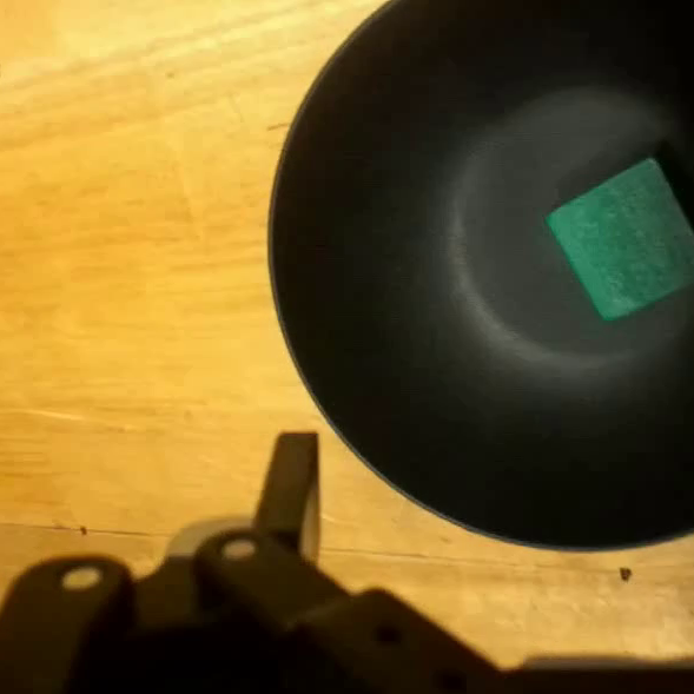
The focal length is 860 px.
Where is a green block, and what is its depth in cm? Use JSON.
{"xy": [632, 240], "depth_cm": 28.1}
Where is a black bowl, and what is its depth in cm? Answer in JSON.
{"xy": [546, 461], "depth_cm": 29.5}
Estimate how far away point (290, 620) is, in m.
0.098
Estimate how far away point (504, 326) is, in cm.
31.5
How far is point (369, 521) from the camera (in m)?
0.394
